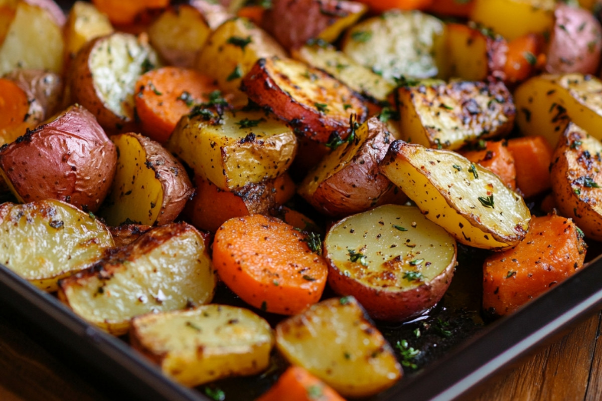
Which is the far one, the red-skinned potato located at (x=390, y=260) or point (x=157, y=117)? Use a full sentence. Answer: Between the red-skinned potato located at (x=390, y=260) and point (x=157, y=117), the more distant from the lens is point (x=157, y=117).
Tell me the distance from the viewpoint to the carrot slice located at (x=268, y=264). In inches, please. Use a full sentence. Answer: In camera coordinates, the carrot slice located at (x=268, y=264) has a depth of 11 inches.
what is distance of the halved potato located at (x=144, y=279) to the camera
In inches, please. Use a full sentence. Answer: The halved potato located at (x=144, y=279) sits 11 inches from the camera.
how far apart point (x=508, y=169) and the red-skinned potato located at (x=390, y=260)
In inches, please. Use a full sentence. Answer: Measured point to point, point (x=508, y=169) and the red-skinned potato located at (x=390, y=260) are 3 inches apart.
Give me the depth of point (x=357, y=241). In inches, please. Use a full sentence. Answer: Relative to the camera, point (x=357, y=241) sits at a depth of 12 inches.
